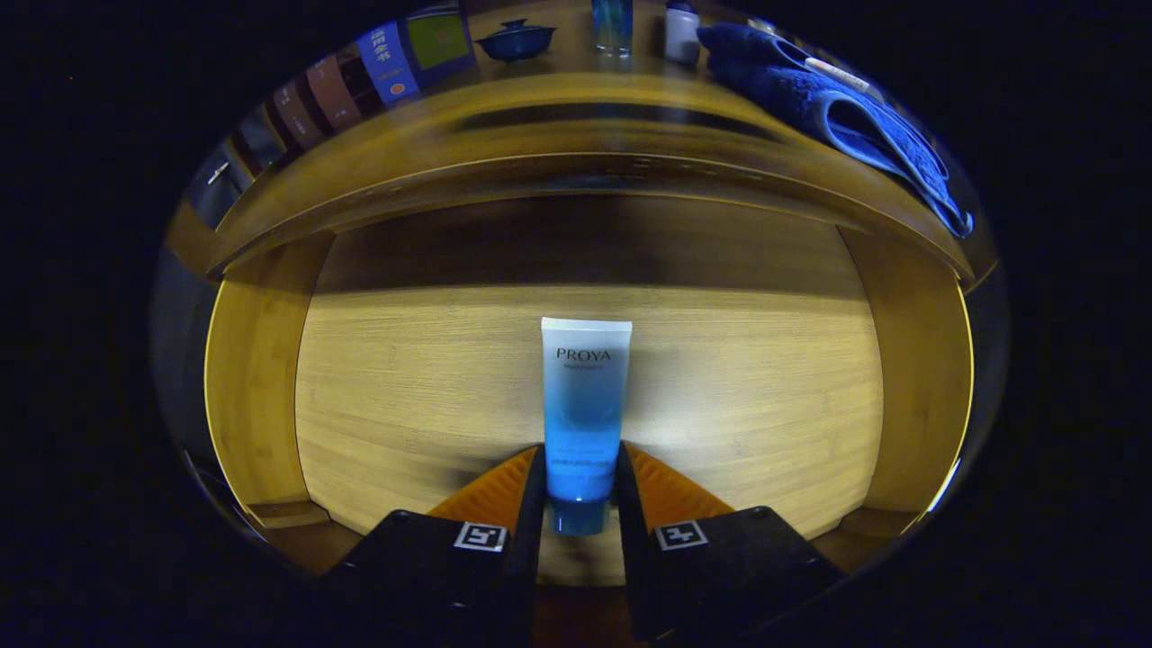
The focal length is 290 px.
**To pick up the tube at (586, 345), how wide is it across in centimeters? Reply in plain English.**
Measured across, the tube at (586, 345) comes to 3.4 cm.

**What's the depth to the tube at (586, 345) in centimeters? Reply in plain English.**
As far as I can tell, the tube at (586, 345) is 11.9 cm from the camera.

